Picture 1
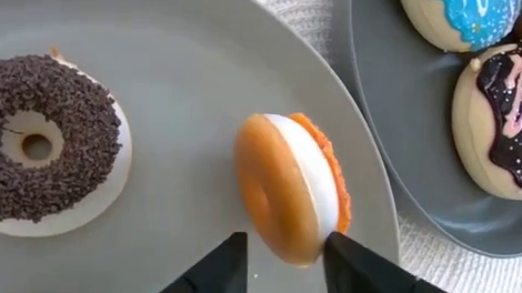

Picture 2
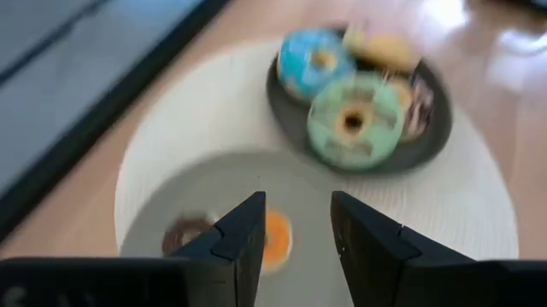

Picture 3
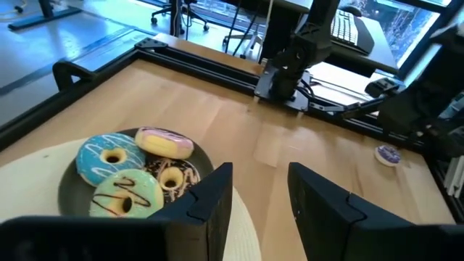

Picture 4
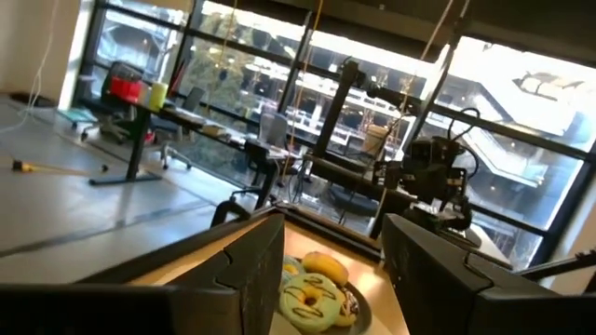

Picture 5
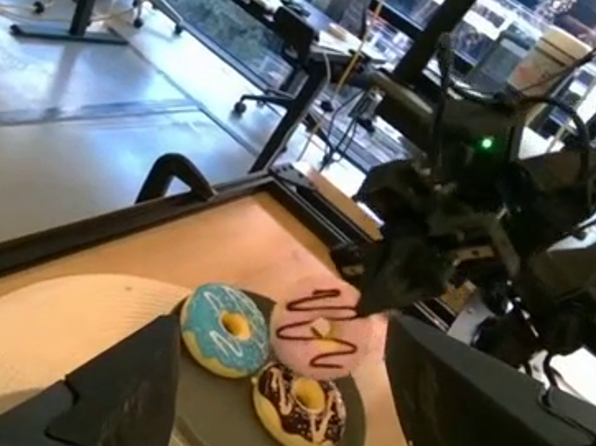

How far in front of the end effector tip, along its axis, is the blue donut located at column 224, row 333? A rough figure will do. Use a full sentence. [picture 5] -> The gripper's remaining advance to be level with the blue donut located at column 224, row 333 is 29 cm.
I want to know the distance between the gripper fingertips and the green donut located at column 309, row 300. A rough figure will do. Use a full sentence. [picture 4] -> The gap from the gripper tips to the green donut located at column 309, row 300 is around 35 cm.
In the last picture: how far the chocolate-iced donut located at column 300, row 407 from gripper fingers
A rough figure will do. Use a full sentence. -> The gap from the gripper tips to the chocolate-iced donut located at column 300, row 407 is around 34 cm.
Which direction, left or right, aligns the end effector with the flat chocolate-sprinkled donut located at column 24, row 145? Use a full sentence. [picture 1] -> Relative to my fingers, the flat chocolate-sprinkled donut located at column 24, row 145 is on my left.
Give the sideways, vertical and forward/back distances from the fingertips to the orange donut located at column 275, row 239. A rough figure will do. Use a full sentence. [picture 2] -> I can touch the orange donut located at column 275, row 239 with my fingertips by moving 1 cm to the left, 8 cm down and 9 cm forward.
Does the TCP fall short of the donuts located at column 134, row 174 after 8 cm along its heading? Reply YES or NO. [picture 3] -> YES
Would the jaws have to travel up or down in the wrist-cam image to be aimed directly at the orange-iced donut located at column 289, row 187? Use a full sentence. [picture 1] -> Pointing the TCP at the orange-iced donut located at column 289, row 187 means moving it in the image up.
